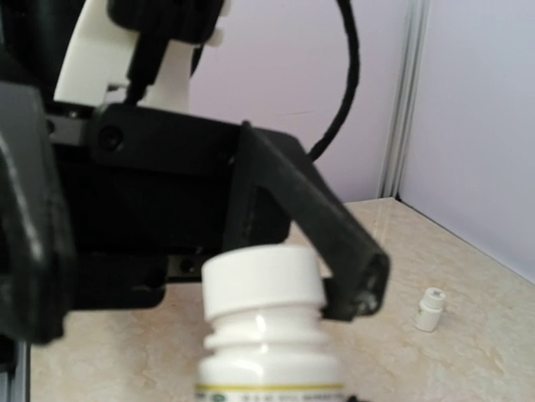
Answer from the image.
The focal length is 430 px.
(1) Would it be wrong to call the small white bottle at (431,303) the larger one compared with the white round cap at (259,276)?
Solution: No
(2) Looking from the camera, where would a wedge on the white round cap at (259,276) stop it from drifting sideways into the small white bottle at (431,303), left or right?
Solution: Right
(3) Would choosing the small white bottle at (431,303) be an error if the request was for whichever of the small white bottle at (431,303) and the white round cap at (259,276) is further right in the image?
Solution: No
(4) Dragging both straight at the camera, does the white round cap at (259,276) reach it after the small white bottle at (431,303)?
Solution: No
(5) Is it a mistake to think the white round cap at (259,276) is smaller in real life than the small white bottle at (431,303)?
Solution: No
